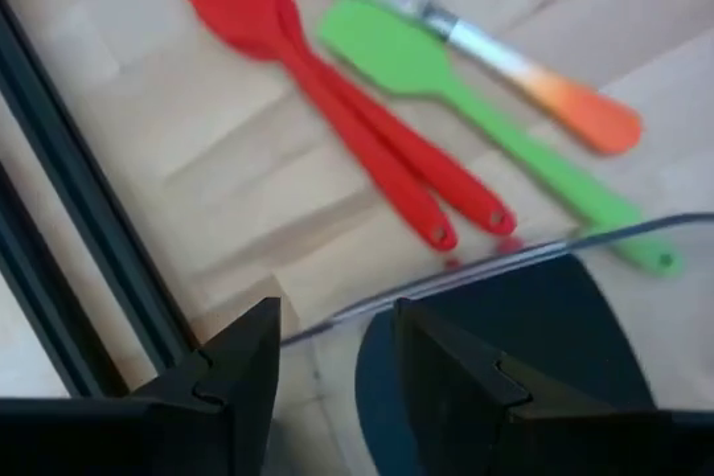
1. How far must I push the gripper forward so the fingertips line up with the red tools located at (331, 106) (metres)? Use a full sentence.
Depth-wise, along the approach, the red tools located at (331, 106) lie in front of the fingers by 0.125 metres.
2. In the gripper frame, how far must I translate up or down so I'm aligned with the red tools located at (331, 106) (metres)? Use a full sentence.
Looking through the wrist camera, the vertical separation between the gripper's forward line and the red tools located at (331, 106) is 0.046 metres up.
